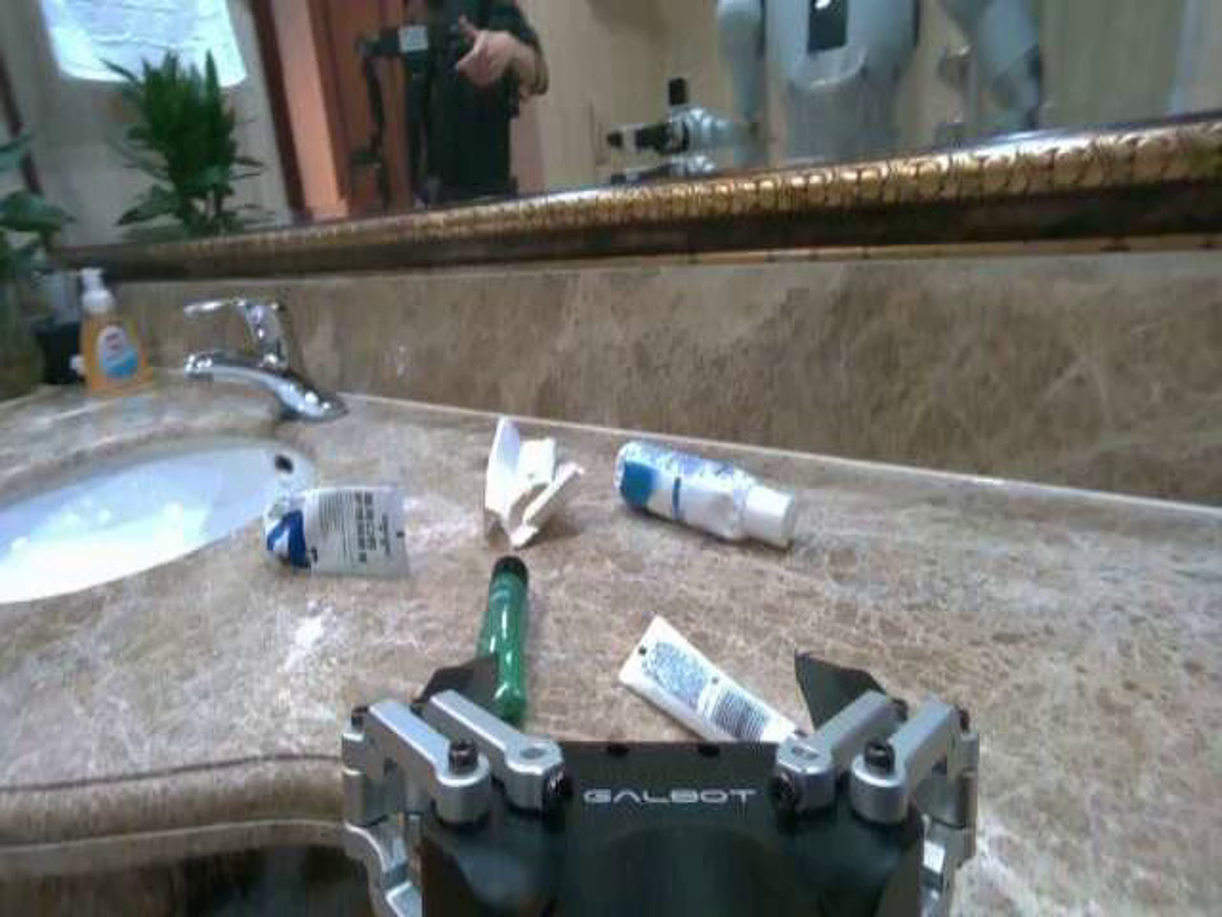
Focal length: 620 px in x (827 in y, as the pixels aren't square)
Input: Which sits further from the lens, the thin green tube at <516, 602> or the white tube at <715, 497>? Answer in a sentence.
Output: It's the white tube.
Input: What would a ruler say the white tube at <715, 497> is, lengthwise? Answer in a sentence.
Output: That's around 5.4 inches.
